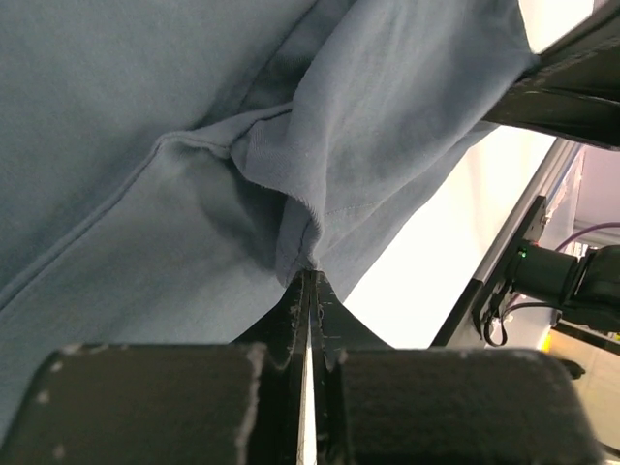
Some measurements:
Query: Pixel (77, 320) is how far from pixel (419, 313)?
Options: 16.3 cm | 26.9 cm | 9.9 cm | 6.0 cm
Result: 26.9 cm
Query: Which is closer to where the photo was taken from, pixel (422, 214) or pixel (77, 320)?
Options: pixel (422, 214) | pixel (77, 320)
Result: pixel (77, 320)
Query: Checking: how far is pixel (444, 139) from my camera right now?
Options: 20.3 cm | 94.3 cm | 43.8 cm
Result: 20.3 cm
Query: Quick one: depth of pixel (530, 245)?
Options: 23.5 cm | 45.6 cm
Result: 45.6 cm
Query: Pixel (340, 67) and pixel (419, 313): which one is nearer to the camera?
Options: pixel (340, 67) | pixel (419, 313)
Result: pixel (340, 67)
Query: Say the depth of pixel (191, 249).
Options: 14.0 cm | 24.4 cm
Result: 14.0 cm
